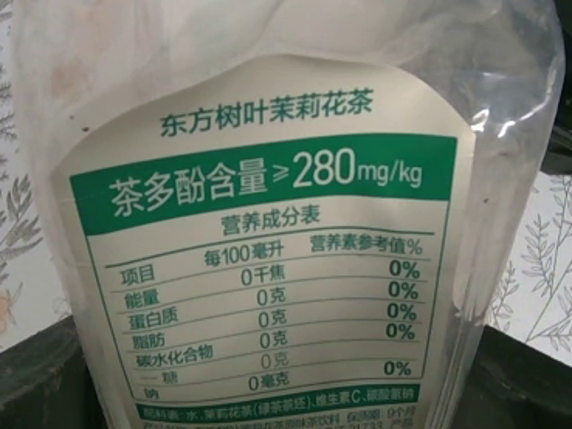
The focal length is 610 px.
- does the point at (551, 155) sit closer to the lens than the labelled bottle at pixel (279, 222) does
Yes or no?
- No.
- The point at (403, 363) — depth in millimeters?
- The z-distance from the camera to the point at (403, 363) is 91 millimetres.
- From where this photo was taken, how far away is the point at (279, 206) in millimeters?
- The distance between the camera and the point at (279, 206) comes out to 79 millimetres.
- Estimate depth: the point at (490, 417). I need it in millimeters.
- Looking through the camera, the point at (490, 417) is about 82 millimetres away.
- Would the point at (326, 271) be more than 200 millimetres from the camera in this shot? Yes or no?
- No.
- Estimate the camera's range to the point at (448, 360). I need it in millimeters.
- Measured from the camera, the point at (448, 360) is 95 millimetres away.
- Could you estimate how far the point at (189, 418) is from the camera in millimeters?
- The distance between the lens and the point at (189, 418) is 90 millimetres.
